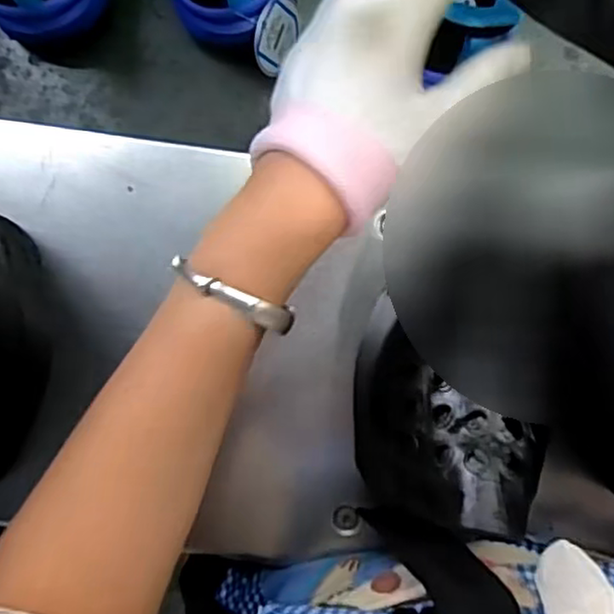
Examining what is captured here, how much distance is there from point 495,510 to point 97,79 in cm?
34.9

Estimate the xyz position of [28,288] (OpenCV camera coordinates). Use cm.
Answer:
(-15.9, -1.3, 38.5)

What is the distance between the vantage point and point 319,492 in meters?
0.414

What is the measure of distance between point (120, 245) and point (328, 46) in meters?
0.205

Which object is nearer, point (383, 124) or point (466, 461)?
point (383, 124)

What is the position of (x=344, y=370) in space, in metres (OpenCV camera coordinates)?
(0.023, 0.036, 0.400)

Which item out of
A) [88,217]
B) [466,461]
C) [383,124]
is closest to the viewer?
[383,124]

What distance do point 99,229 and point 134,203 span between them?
0.087 ft

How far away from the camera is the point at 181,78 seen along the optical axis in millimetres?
424

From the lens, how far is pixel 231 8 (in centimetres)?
36.7

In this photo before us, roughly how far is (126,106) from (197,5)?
0.275 feet

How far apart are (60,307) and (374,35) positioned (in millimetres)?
262

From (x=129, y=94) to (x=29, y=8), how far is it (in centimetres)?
7.8

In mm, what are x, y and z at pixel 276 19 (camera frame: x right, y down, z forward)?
(-19, -176, 385)

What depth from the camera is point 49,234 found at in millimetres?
405

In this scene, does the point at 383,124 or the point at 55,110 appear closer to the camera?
the point at 383,124

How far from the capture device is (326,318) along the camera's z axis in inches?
15.65

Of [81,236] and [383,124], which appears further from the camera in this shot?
[81,236]

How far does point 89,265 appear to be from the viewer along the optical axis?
1.339 feet

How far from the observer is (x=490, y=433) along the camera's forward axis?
0.980 ft

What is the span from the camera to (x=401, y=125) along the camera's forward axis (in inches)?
9.92

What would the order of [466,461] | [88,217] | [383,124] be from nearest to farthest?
1. [383,124]
2. [466,461]
3. [88,217]

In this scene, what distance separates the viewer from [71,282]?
411 mm
